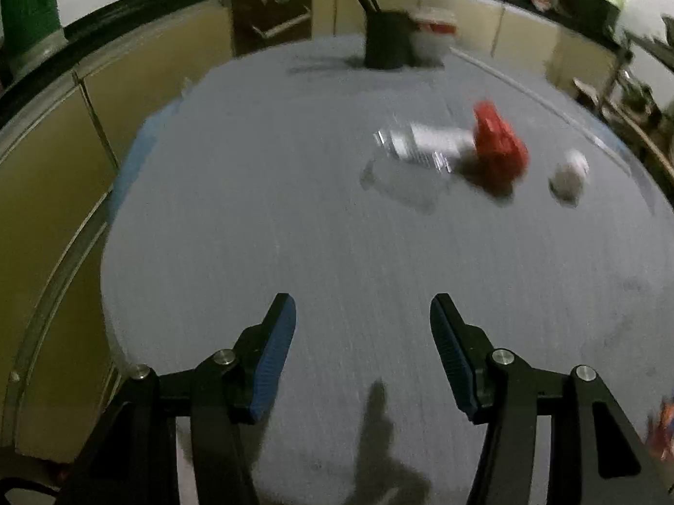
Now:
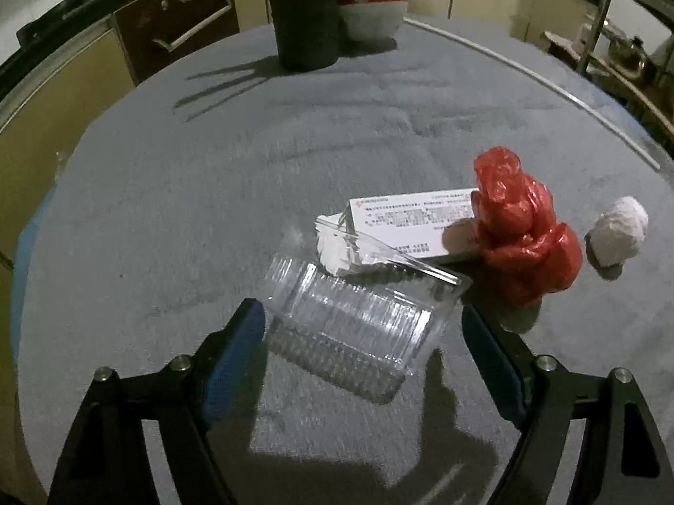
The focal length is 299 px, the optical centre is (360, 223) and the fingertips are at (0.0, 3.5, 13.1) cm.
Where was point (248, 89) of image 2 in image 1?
[342, 72]
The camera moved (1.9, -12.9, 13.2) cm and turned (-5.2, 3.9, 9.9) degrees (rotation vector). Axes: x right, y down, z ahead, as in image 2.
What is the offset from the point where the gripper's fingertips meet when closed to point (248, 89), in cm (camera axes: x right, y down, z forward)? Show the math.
Same point in image 1: (342, 72)
Lens distortion: too large to triangulate
Depth: about 28.6 cm
Right of the camera: about -12.2 cm
Down from the camera: about -14.6 cm
From the fingertips = (right, down, depth) - fingertips = (-12.2, -14.6, 28.6) - (0.0, 3.5, 13.1) = (-12.2, -18.1, 15.5) cm
Between the fingers? no
